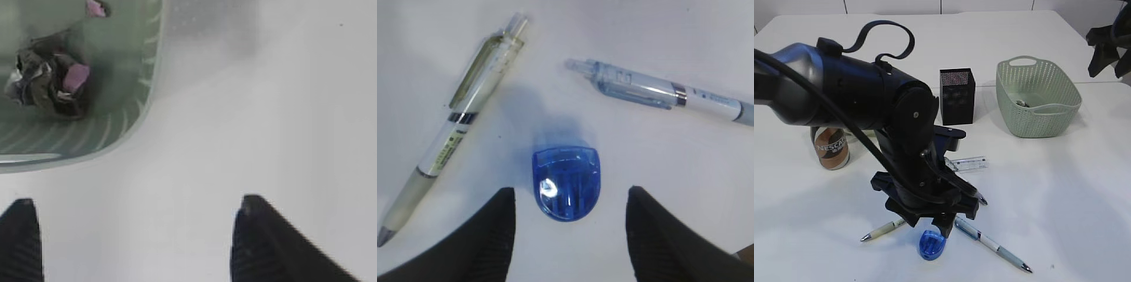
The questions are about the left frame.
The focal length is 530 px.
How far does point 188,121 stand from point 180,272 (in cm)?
8.3

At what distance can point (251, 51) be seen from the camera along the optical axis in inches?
11.45

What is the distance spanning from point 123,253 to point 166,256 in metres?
0.024

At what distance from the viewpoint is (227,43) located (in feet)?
0.953

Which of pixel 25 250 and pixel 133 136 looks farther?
pixel 133 136

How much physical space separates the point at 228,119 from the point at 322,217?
0.072 metres

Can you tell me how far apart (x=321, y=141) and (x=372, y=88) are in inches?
1.52

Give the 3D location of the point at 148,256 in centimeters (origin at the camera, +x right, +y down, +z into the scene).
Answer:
(-2.2, 6.3, 29.6)

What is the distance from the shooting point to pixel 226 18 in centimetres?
29.0

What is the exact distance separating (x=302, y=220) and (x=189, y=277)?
6.8 cm

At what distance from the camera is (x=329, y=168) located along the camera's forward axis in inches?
11.64

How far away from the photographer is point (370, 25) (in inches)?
11.46

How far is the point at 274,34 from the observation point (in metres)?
0.291

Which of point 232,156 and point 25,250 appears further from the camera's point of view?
point 232,156

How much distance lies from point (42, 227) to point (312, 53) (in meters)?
0.176

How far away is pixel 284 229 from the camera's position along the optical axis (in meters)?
0.104

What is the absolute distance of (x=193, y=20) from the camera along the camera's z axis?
11.40 inches

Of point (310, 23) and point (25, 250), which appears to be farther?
point (310, 23)

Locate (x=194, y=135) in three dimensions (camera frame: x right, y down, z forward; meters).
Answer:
(0.003, -0.003, 0.292)

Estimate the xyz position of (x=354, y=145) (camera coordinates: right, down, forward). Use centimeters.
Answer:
(8.8, 0.2, 29.5)

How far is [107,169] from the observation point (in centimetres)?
29.2
